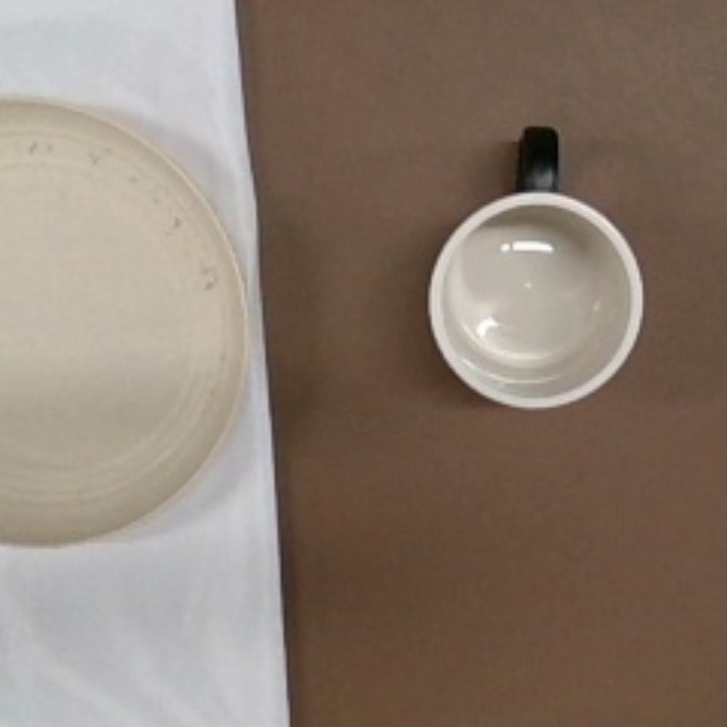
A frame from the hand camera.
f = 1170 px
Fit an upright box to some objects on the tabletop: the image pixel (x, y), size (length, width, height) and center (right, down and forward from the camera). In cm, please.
white mug: [535, 300]; [11.9, 10.4, 4.0]; [8.9, -3.8, 58.4] cm

